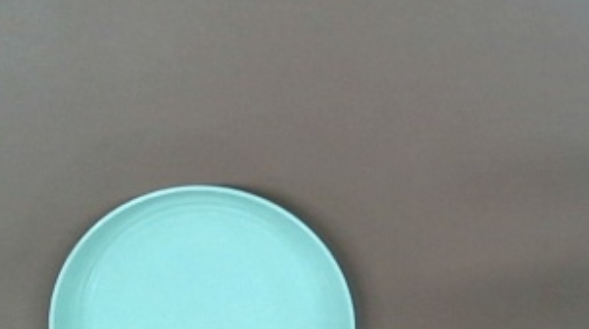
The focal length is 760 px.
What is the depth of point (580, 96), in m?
0.487
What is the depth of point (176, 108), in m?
0.480
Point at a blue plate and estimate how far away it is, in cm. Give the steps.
Position in the image: (201, 324)
Endpoints: (49, 328), (353, 328)
Apparent size = 353 − 49 = 304 px
Physical size ≈ 19.7 cm
Distance from the camera = focal length × physical size ÷ apparent size = 760 × 19.7 ÷ 304 = 49.2 cm
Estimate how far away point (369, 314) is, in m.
0.518
